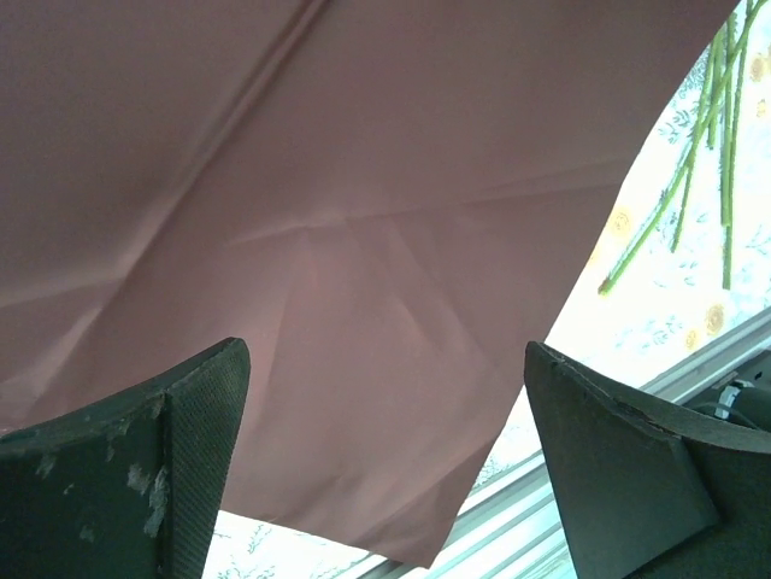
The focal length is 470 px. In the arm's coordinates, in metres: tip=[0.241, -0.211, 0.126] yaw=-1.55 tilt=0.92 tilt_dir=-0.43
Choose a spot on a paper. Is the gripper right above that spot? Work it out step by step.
Paper: at (362, 181)
Spot straight below the gripper: (279, 313)
Error right in the picture ≈ 0.048 m
Error up in the picture ≈ 0.072 m
Picture right, in the arm's axes = (cos(yaw), sin(yaw)) = (cos(-1.55), sin(-1.55)) = (0.021, -1.000)
Picture up, in the arm's axes = (-sin(yaw), cos(yaw)) = (1.000, 0.021)
Move = error right · picture right + error up · picture up = 0.048 · (0.021, -1.000) + 0.072 · (1.000, 0.021) = (0.073, -0.046) m
Goal = tip + move = (0.241, -0.211) + (0.073, -0.046) = (0.314, -0.257) m
Distance to move = √(0.073² + (-0.046)²) = 0.086 m
Lined up (within 0.02 m)? 0.086 ≥ 0.02, so no
